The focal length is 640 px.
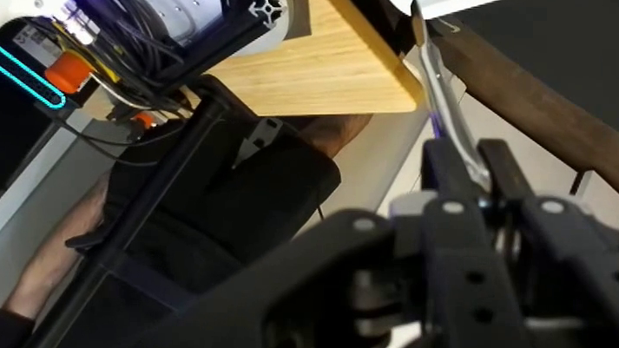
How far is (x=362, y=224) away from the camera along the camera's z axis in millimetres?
120

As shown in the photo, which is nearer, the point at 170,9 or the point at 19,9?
the point at 19,9

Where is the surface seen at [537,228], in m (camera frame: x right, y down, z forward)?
(0.044, 0.010, 0.120)

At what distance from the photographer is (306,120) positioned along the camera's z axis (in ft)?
5.113

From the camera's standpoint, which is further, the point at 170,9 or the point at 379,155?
the point at 379,155

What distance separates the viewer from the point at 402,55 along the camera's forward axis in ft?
1.883

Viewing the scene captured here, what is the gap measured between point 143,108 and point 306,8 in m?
0.382

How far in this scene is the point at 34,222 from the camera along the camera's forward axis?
1912mm

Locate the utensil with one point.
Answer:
(444,95)

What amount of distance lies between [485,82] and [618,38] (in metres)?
1.527

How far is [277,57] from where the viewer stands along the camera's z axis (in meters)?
0.630

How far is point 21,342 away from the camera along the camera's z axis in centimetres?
137.3

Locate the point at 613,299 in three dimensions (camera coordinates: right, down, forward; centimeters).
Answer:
(4.4, 1.8, 9.1)

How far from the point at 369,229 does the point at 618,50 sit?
0.332 m

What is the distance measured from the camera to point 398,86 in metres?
0.554

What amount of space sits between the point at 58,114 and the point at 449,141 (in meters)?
0.783

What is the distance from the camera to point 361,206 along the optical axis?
5.775ft

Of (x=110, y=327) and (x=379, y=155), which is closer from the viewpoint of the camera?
(x=110, y=327)
